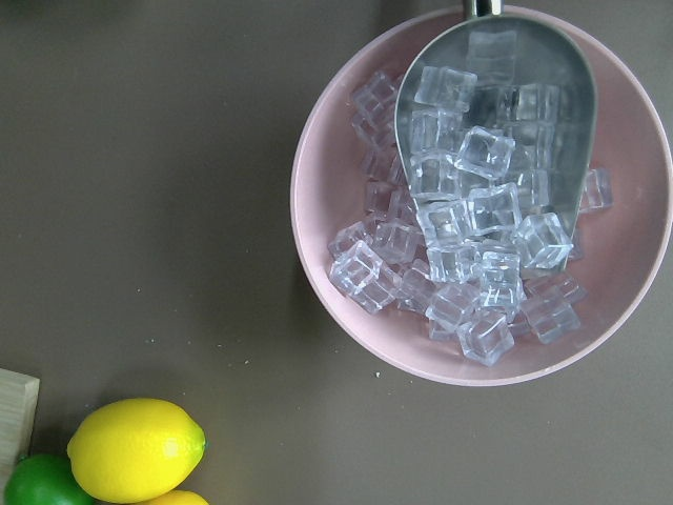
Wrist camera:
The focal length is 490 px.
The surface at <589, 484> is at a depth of 36.0 centimeters.
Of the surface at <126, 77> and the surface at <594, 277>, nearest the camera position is the surface at <594, 277>.
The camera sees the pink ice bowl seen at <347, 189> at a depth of 32.9 centimeters.
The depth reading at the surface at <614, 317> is 26.1 centimeters.
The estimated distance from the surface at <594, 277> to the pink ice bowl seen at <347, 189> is 16.3 centimeters.
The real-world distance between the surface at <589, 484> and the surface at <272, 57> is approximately 39.3 centimeters.
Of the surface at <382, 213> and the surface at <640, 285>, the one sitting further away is the surface at <382, 213>.
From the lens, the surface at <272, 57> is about 35.5 centimeters away.
